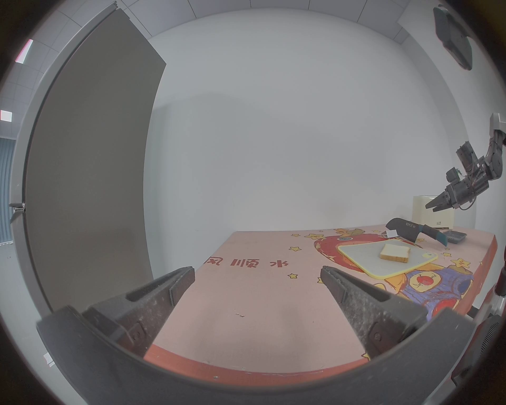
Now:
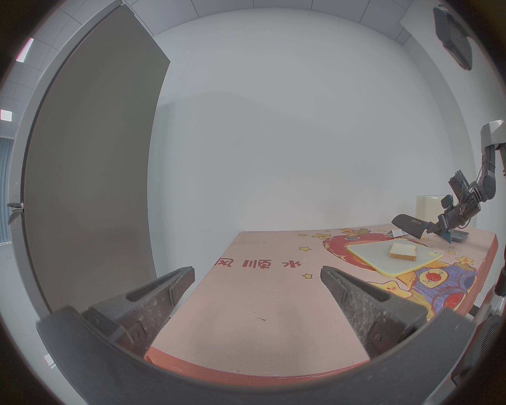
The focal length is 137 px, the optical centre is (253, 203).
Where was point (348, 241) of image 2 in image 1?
[339, 242]
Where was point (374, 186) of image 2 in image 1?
[369, 186]
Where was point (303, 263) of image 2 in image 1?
[291, 263]
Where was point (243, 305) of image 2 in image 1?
[225, 302]
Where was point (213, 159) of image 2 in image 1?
[208, 160]
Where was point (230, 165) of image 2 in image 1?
[225, 165]
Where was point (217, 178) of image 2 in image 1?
[212, 178]
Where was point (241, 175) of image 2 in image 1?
[235, 176]
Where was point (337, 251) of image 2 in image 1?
[327, 252]
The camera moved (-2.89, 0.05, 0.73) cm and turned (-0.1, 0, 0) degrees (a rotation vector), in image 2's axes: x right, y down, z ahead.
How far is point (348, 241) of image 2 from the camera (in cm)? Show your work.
Match in image 1: (339, 242)
Lens distortion: too large to triangulate
Depth by eye ≈ 41.3 cm
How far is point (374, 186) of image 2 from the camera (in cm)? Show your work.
Match in image 1: (369, 186)
Lens distortion: too large to triangulate
Depth by eye ≈ 58.5 cm
